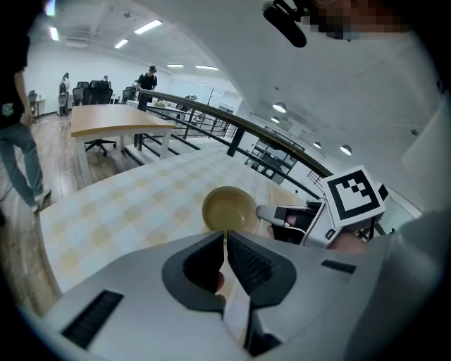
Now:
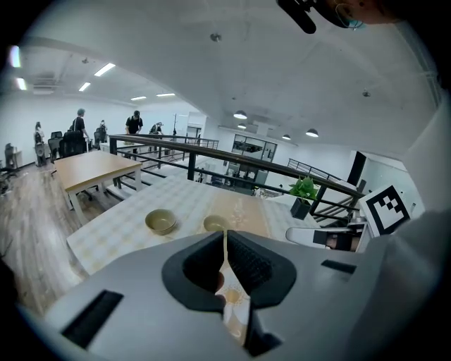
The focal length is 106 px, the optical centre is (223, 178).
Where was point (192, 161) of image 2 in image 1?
[237, 139]
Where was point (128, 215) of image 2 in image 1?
[159, 190]
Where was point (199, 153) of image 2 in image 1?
[251, 132]
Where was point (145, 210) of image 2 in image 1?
[189, 188]
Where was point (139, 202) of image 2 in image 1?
[177, 171]
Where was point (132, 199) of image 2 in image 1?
[165, 165]
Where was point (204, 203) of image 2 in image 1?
[263, 195]
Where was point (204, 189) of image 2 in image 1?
[255, 176]
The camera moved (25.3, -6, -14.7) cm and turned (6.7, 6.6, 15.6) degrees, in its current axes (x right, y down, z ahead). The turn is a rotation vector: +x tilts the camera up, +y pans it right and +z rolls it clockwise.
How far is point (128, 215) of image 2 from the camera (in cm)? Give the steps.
Match in image 1: (159, 190)
Lens distortion: too large to triangulate
Estimated depth ≈ 36.5 cm
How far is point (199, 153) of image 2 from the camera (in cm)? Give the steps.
Match in image 1: (251, 132)
Lens distortion: small
With the camera's turn undone = (251, 132) rotated by (-6.7, -6.6, -15.6) degrees = (227, 143)
Parallax in x = 227 - 199 = 28 px
Pixels from centre = 227 - 223 = 4 px
Depth = (focal length · move right - pixels from centre · move ahead) / parallax = (106 · 25.3 - 4 · (-14.7)) / 28 = (2681.8 - (-58.8)) / 28 = 2740.6 / 28 = 97.9 cm
